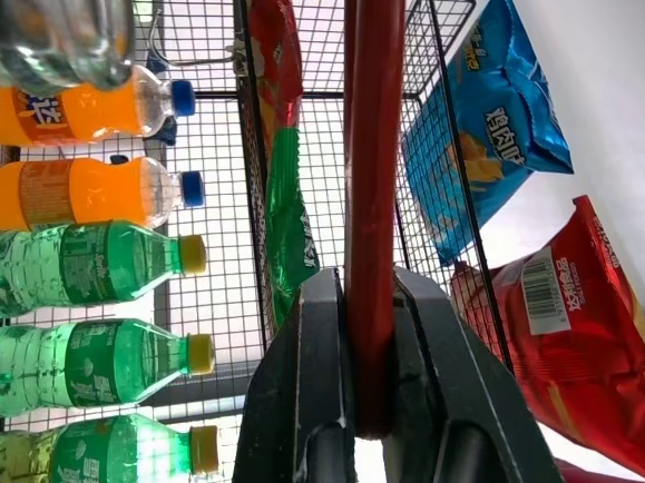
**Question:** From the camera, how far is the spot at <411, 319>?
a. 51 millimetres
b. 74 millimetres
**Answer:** b

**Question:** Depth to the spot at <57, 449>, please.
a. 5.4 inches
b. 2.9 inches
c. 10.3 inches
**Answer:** c

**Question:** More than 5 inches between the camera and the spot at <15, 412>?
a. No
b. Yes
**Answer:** b

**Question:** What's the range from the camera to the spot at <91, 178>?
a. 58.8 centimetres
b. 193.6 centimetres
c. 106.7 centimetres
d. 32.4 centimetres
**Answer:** d

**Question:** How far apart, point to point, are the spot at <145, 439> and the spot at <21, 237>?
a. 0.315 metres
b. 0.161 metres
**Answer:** b

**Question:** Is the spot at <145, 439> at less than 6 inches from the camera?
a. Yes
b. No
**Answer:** b

